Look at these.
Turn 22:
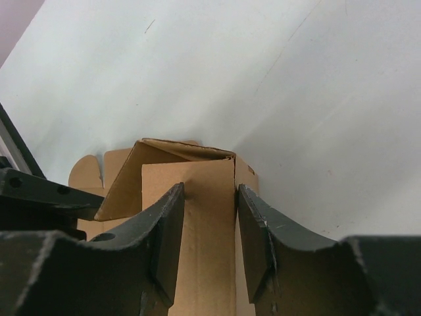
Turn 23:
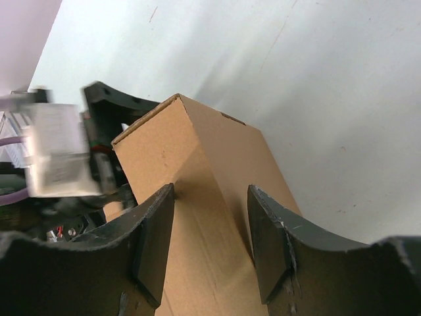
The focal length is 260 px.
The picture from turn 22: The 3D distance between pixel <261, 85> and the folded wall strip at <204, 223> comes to 9 inches.
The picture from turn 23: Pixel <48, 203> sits 9 inches from the camera.
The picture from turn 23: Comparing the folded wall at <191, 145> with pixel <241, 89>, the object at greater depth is pixel <241, 89>.
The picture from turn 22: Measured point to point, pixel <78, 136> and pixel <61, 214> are 10 inches apart.
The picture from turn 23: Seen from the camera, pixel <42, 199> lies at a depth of 9 inches.
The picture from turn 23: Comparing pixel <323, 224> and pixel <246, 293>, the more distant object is pixel <323, 224>.
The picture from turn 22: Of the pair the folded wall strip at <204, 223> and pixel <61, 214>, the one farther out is pixel <61, 214>.
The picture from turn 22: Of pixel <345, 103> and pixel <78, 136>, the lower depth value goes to pixel <345, 103>.
